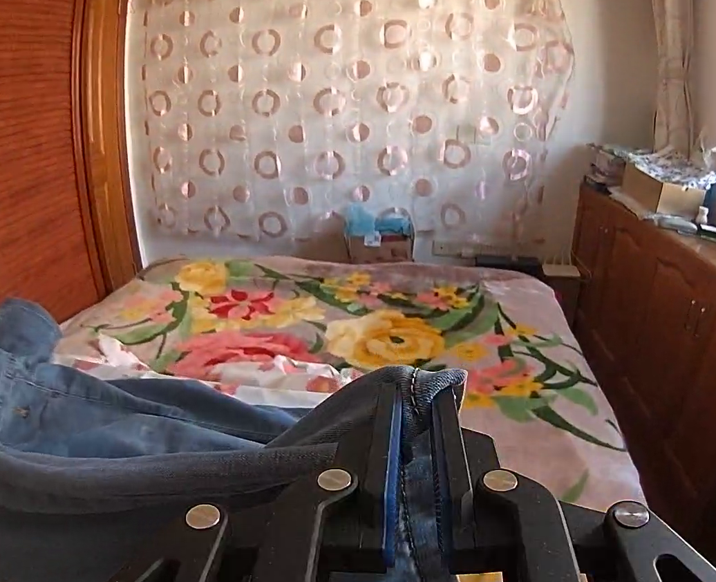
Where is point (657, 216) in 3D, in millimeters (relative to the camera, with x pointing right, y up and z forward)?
(1008, 260, 1177)

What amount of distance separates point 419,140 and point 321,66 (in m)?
0.584

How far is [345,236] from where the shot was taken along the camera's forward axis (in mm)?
1972

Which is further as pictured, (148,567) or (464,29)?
(464,29)

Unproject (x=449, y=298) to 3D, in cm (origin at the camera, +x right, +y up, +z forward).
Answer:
(26.1, -2.3, 120.3)

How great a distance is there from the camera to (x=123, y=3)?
159.3cm

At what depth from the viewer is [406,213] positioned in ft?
6.583

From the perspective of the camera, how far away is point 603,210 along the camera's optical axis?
1577 millimetres

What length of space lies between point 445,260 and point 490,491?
6.525ft

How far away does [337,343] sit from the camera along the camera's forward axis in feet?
3.294

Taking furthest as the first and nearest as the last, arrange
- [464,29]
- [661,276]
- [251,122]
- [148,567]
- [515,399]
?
[251,122]
[464,29]
[661,276]
[515,399]
[148,567]

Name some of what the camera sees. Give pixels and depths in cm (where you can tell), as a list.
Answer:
- pants (73, 441)
- bed (488, 316): 110.1 cm

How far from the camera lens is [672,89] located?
1.283 meters

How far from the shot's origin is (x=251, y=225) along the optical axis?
212.3cm

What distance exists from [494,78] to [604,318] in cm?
117.3

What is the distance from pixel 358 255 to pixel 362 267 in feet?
1.481

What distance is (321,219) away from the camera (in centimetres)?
207.0

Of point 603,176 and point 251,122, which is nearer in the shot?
point 603,176
